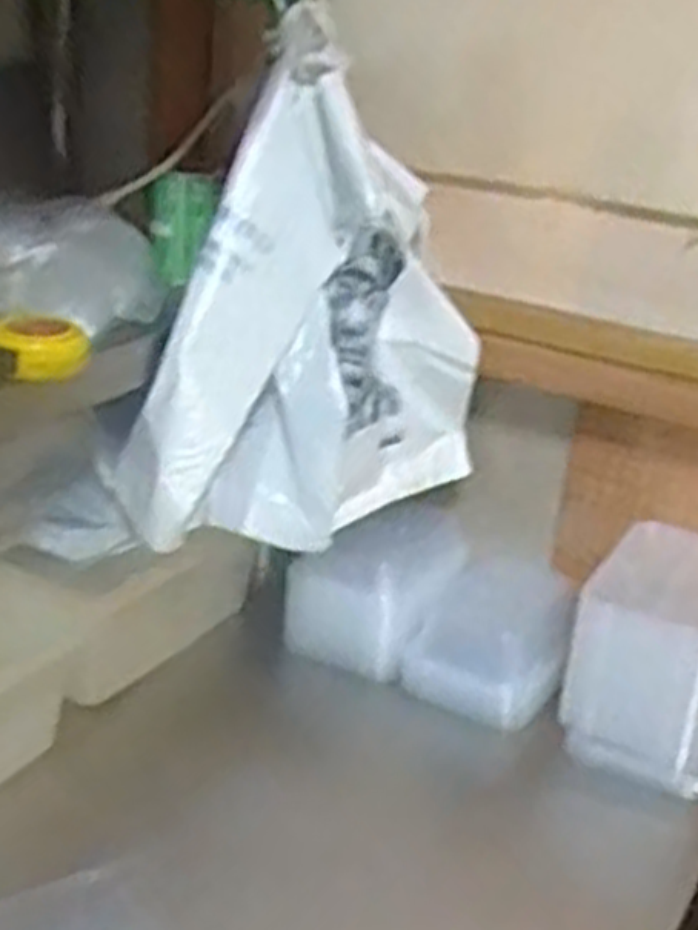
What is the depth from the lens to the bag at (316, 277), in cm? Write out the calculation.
Edges: (337, 51), (149, 547)
Actual size parallel to the image plane ~ 43.6 cm
Apparent size = sqrt((337 - 149)**2 + (547 - 51)**2) = 530 px
Focal length ~ 1230 px
Depth = focal length * actual size / apparent size = 1230 * 43.6 / 530 = 101.2 cm
